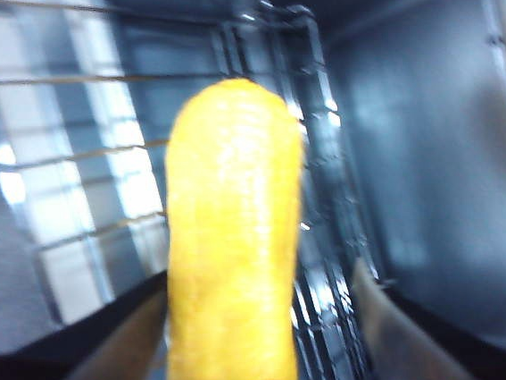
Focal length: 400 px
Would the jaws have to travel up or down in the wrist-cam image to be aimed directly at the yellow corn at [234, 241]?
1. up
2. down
1.
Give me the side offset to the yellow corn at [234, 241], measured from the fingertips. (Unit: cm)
1.0 cm left
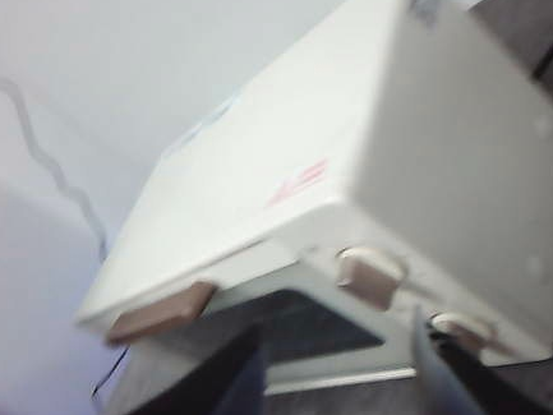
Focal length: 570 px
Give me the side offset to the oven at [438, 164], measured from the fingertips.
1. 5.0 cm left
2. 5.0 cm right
2.
